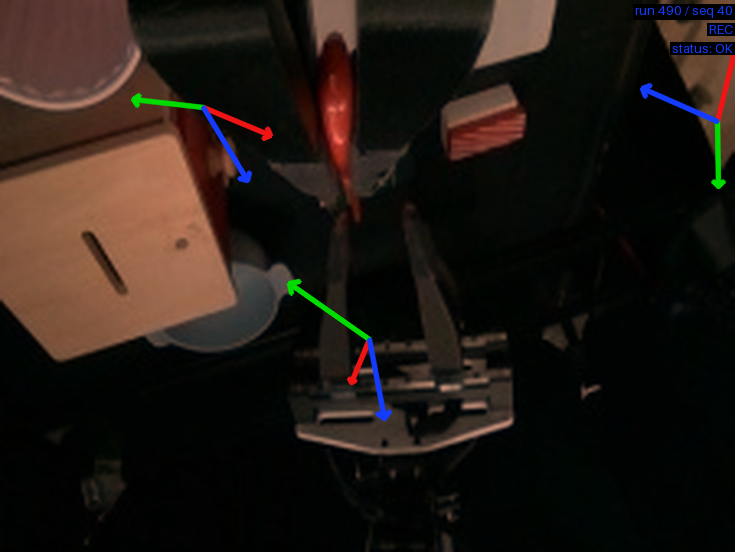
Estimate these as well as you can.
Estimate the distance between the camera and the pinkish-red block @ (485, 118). The camera is separated from the pinkish-red block @ (485, 118) by 50.6 cm.
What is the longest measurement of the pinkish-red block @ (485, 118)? A ruler laid along the pinkish-red block @ (485, 118) would read about 8.3 cm.
